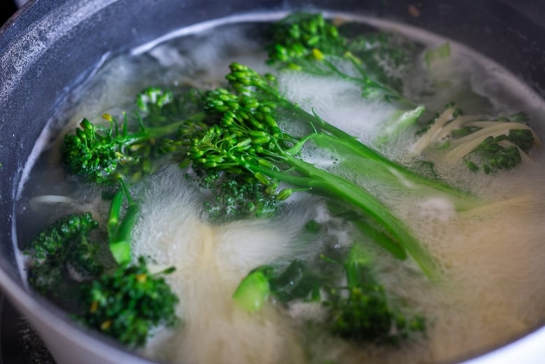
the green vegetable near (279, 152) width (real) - 0.036 metres.
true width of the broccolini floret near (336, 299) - 0.036 metres.
